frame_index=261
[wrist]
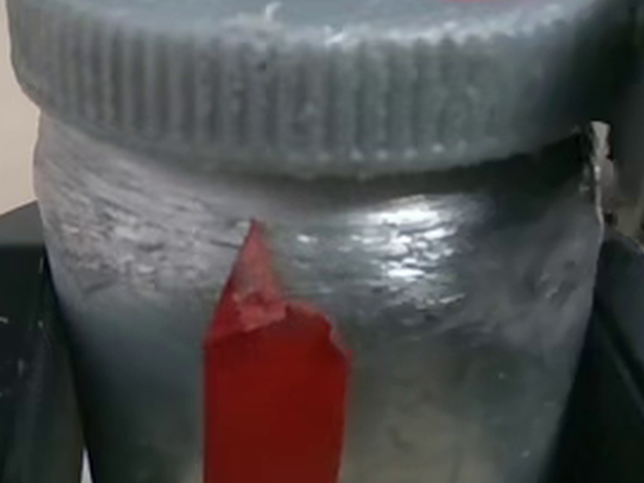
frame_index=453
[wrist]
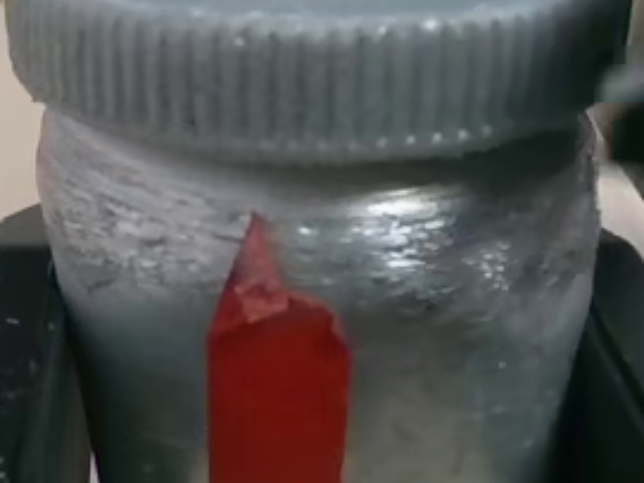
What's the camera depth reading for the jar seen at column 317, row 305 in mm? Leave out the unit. 61
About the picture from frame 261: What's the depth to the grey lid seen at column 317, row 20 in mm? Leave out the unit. 55
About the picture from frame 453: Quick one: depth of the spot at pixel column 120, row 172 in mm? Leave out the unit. 62
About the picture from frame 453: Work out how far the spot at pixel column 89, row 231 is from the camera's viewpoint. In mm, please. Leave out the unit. 66
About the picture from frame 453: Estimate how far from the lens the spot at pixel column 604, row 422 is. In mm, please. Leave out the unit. 71
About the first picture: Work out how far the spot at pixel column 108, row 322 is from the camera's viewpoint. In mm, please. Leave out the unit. 68
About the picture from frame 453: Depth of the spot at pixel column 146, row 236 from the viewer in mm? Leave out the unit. 63
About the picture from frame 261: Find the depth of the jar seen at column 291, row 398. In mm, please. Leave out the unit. 63
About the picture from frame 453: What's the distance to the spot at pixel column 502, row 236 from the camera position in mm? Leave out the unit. 63
